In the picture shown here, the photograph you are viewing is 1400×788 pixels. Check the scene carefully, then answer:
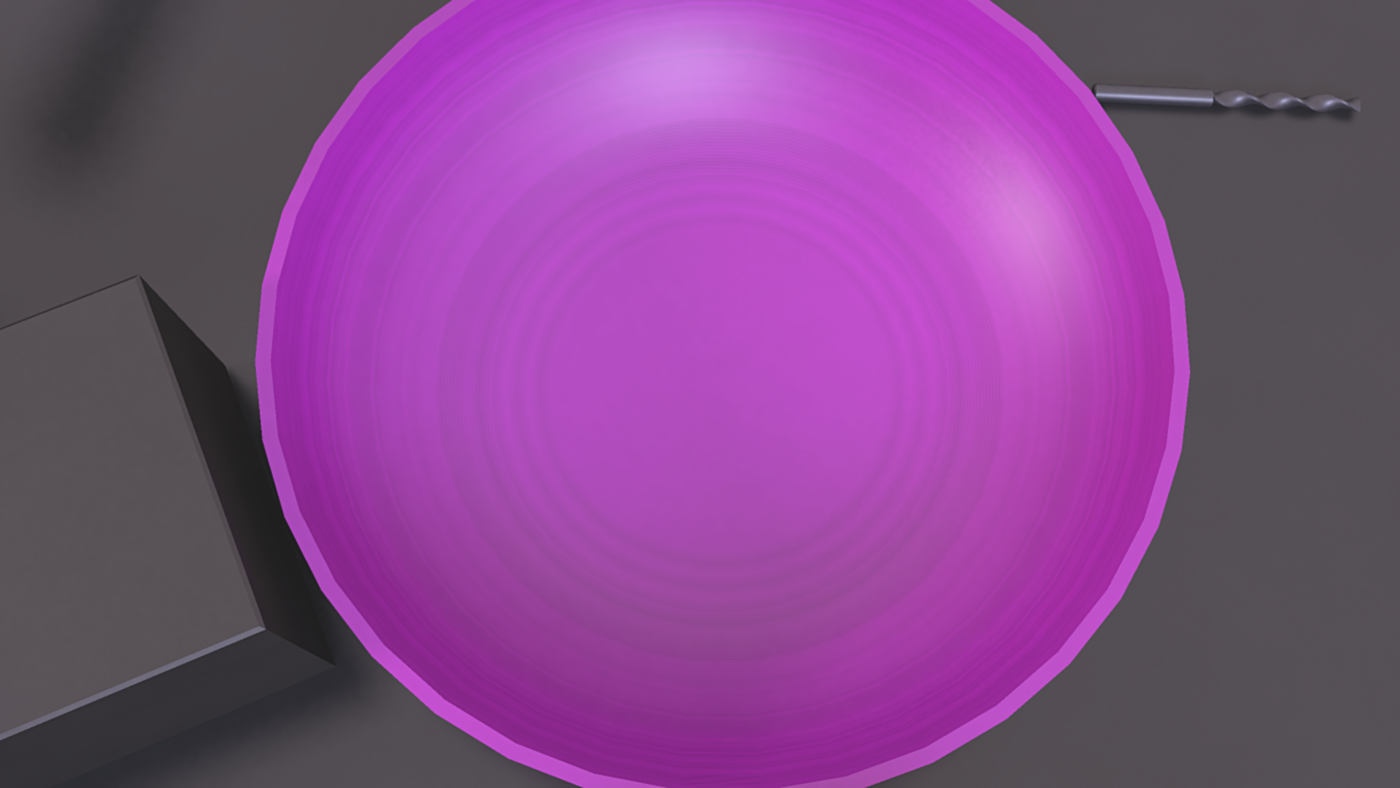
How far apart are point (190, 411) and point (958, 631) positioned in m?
0.157

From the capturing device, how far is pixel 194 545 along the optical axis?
0.293 m

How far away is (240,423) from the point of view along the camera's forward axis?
0.354 meters

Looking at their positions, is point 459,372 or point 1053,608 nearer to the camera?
point 1053,608

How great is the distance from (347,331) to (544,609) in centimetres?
7.2

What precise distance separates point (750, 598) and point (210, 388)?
4.78 inches

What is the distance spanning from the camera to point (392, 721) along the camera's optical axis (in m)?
0.345

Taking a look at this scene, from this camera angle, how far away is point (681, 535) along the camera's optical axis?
1.156 ft

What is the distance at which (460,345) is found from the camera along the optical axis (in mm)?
359

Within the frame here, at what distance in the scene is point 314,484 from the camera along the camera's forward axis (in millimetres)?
322

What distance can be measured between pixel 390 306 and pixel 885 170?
11.5 cm

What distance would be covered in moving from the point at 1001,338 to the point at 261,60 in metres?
0.187

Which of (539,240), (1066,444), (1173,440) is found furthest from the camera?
(539,240)

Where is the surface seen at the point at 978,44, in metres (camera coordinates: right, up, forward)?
(0.060, 0.075, 0.348)

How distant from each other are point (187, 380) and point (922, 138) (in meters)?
0.167

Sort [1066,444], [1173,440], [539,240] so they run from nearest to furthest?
1. [1173,440]
2. [1066,444]
3. [539,240]

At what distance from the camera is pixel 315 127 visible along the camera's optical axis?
38.3 cm

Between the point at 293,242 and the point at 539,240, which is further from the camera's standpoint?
the point at 539,240

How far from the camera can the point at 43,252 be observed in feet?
1.227

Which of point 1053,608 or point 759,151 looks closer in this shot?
point 1053,608

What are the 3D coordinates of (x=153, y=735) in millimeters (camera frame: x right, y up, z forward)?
(-113, -71, 335)

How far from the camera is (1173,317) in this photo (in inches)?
12.72

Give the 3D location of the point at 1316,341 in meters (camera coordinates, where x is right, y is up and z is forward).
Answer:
(0.141, 0.012, 0.370)
